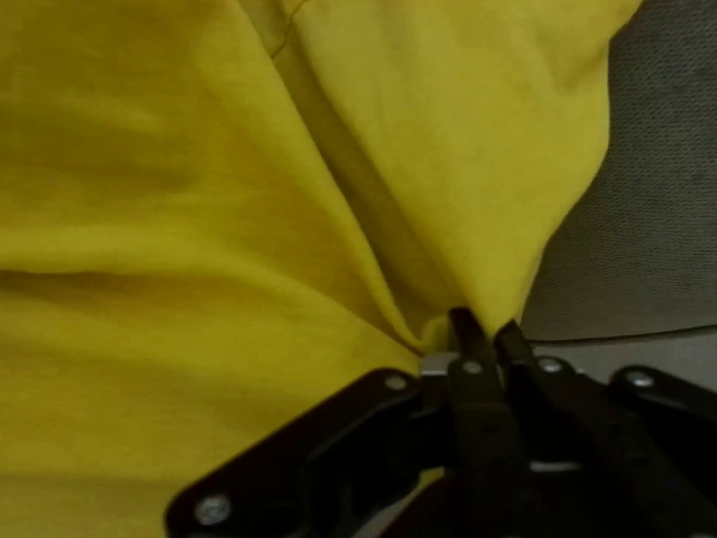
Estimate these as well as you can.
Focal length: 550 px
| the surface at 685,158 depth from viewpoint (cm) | 32 |
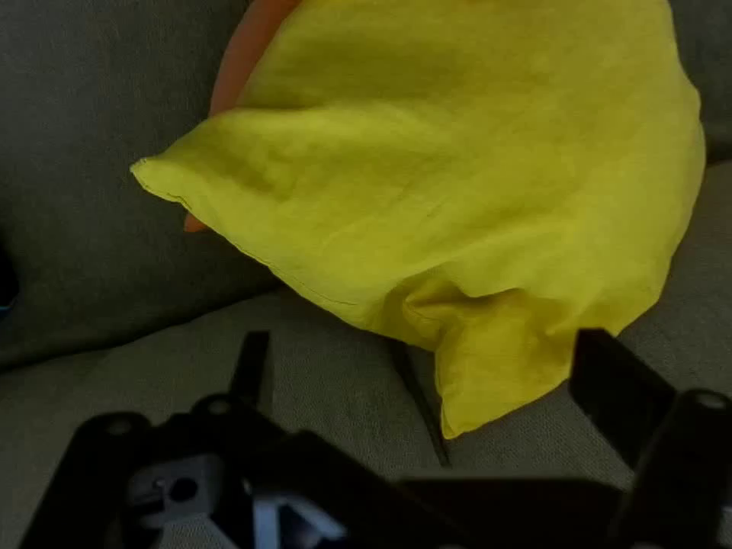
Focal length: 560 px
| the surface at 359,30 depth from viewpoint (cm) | 40 |
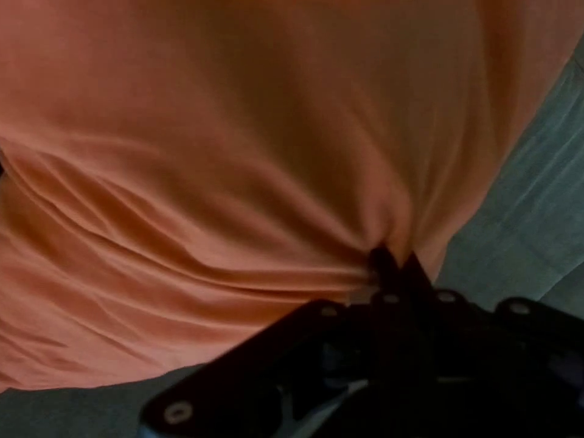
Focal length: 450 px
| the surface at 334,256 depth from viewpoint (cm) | 17 |
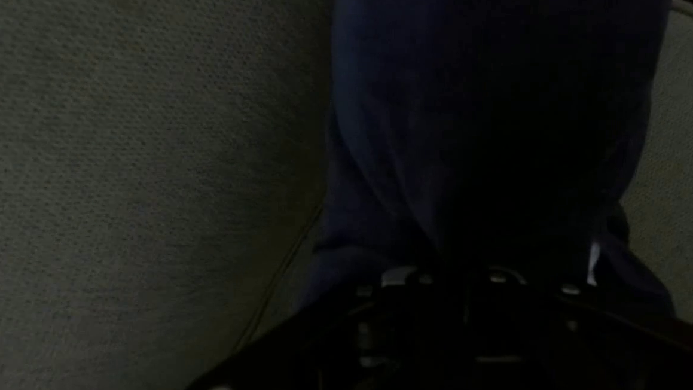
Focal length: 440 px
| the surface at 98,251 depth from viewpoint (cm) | 23 |
